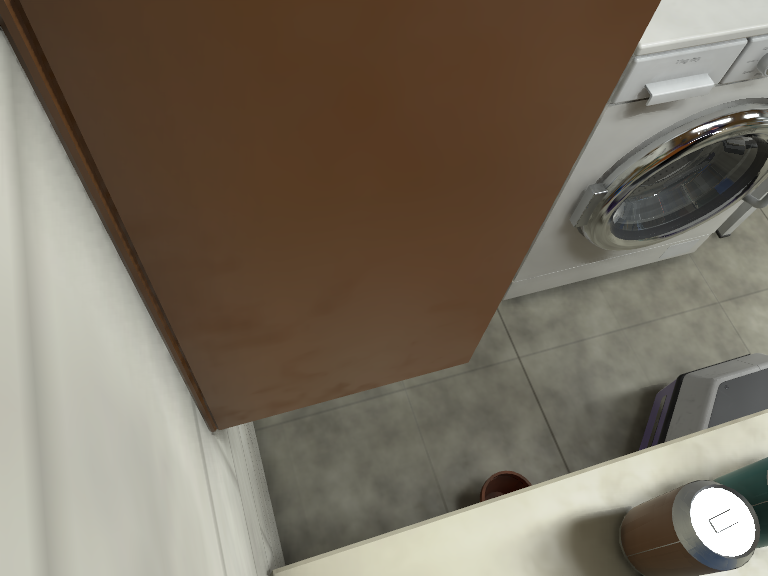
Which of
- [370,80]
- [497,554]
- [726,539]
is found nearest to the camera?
[370,80]

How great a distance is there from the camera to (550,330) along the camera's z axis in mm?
1690

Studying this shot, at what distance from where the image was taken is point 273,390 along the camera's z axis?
317 millimetres

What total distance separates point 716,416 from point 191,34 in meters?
1.452

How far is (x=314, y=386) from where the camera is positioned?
1.084ft

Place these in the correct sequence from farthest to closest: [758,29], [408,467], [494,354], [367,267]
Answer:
[494,354], [408,467], [758,29], [367,267]

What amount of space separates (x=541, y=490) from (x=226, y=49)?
0.561 metres

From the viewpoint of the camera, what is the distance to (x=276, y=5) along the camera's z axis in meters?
0.131

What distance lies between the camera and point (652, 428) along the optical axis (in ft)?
4.843

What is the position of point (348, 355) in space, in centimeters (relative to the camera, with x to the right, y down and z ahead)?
(-1.7, 3.2, 30.8)

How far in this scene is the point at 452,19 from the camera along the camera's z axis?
0.486 ft

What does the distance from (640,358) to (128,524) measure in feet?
5.613

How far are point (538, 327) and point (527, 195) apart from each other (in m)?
1.511

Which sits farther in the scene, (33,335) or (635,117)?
(635,117)

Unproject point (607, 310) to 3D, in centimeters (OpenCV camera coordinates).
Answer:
(59.9, 6.0, 173.5)

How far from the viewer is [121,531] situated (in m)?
0.119

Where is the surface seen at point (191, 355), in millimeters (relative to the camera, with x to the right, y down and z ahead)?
(-76, 27, 256)

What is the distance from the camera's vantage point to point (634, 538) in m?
0.561

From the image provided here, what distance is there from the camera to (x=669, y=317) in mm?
1741

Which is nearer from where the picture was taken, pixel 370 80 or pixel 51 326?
pixel 51 326

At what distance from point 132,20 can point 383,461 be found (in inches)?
56.59

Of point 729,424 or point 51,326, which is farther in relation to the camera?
point 729,424

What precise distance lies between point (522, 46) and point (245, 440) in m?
0.719
